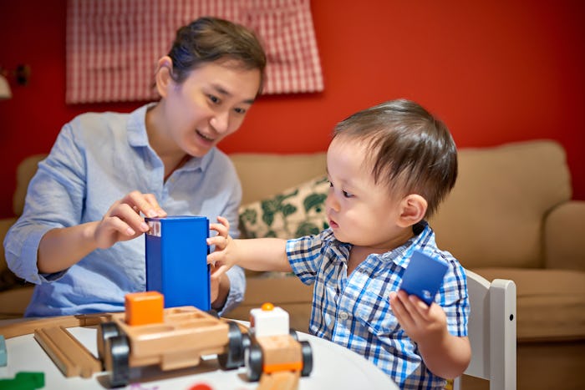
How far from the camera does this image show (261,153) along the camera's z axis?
2.85 meters

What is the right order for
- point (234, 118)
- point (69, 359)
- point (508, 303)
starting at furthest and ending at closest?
point (234, 118) → point (508, 303) → point (69, 359)

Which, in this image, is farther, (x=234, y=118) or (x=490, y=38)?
(x=490, y=38)

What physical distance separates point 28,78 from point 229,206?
5.81 ft

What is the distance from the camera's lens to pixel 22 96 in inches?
111

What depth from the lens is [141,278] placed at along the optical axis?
1330 mm

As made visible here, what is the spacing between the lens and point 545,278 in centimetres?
204

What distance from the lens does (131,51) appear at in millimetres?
2805

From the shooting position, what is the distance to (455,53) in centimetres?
285

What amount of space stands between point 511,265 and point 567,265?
0.22m

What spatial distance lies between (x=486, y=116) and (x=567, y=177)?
519mm

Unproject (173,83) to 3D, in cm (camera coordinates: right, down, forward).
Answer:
(-31, -29, 149)

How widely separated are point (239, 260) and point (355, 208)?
0.29 m

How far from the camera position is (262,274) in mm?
2297

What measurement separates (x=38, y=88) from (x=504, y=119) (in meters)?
2.31

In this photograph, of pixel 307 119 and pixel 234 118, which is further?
pixel 307 119

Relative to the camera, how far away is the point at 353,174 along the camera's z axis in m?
0.99

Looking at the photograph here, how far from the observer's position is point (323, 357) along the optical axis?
0.81 metres

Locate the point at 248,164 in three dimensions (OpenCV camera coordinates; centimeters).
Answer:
(-19, -14, 256)

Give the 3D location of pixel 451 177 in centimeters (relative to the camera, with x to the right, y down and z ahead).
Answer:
(29, -3, 105)

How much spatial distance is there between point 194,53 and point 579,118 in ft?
7.31

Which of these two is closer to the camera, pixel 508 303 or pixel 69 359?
pixel 69 359

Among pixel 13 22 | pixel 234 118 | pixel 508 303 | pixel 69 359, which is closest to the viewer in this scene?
pixel 69 359
